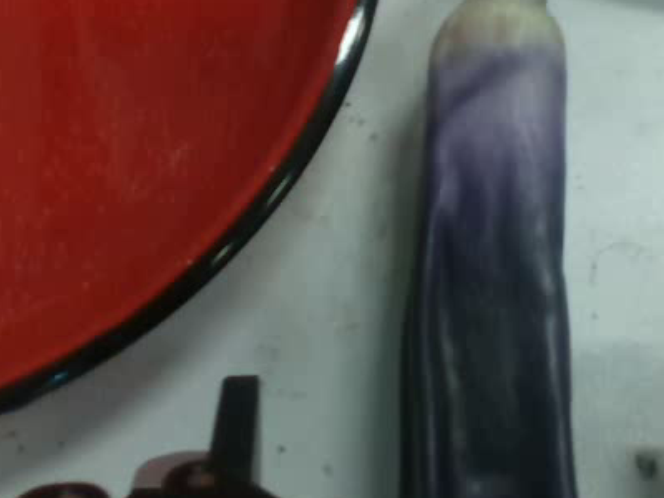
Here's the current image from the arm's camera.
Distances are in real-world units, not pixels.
### Checking: how far is the spot at column 618, row 374 from the spot at column 183, row 387?
0.096 metres

### distance from camera to the spot at column 618, row 374?
0.219 metres

### How far off is the spot at column 259, row 264 from whoever took this picture?
0.233 metres

